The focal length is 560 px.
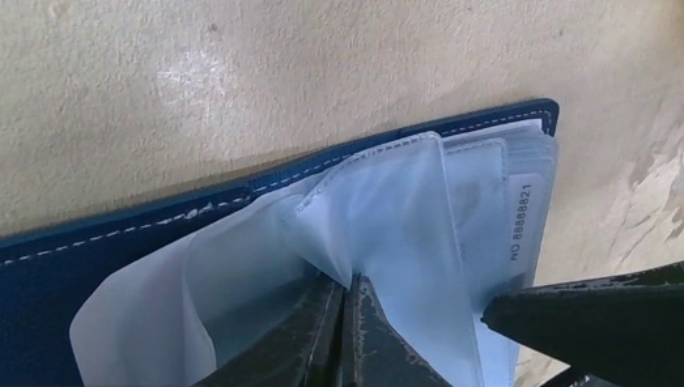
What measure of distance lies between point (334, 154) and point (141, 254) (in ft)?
0.158

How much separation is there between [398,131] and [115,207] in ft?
0.228

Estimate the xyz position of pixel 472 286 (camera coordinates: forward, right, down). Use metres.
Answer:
(0.165, 0.039, 0.028)

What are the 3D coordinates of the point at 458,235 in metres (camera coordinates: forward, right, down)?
(0.158, 0.033, 0.012)

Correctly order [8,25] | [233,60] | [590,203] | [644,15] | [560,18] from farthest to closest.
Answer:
[590,203] → [644,15] → [560,18] → [233,60] → [8,25]

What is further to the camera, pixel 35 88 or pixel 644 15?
pixel 644 15

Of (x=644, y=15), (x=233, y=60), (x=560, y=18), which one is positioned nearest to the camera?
(x=233, y=60)

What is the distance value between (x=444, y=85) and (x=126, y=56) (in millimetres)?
79

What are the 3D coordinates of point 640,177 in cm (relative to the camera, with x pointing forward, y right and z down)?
(22.7, 12.5, -0.7)

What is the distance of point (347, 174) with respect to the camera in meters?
0.136

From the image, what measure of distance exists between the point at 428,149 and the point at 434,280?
0.126 ft

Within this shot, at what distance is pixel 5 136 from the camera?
98mm

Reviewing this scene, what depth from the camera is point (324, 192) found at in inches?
5.24

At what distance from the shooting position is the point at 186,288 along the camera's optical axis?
124 mm

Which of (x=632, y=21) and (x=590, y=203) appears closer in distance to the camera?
(x=632, y=21)

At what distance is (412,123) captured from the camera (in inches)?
5.75

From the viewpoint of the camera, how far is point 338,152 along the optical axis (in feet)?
0.447

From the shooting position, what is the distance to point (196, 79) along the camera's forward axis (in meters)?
0.111

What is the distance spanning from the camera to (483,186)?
15.8 cm

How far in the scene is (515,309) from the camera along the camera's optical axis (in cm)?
15.1

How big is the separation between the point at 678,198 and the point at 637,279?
0.487 ft

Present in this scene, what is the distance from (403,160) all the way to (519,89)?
4.8cm

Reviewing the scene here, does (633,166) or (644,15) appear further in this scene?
(633,166)
